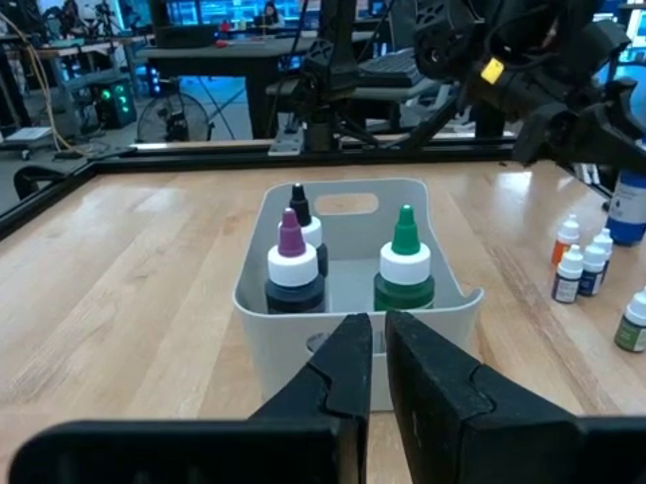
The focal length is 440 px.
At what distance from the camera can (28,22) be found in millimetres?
3514

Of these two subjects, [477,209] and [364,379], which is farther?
[477,209]

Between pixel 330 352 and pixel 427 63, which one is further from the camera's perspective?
pixel 427 63

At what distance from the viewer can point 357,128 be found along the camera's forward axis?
713 mm

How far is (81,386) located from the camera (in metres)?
0.299

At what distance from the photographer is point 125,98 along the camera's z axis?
4178 mm

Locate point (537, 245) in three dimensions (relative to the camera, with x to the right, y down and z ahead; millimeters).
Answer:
(226, 4, 453)

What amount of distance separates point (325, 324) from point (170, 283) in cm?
23.3

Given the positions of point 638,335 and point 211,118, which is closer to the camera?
point 638,335

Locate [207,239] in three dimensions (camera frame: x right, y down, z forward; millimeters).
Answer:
(-128, -2, 487)

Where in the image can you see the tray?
(451, 307)

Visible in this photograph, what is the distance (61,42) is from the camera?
3645mm

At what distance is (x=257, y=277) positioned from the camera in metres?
0.305

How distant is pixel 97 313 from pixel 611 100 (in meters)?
0.519

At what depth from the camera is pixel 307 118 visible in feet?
2.249

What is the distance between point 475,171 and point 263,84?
23.71 inches

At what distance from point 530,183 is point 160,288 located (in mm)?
502

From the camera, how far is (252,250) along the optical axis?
310mm
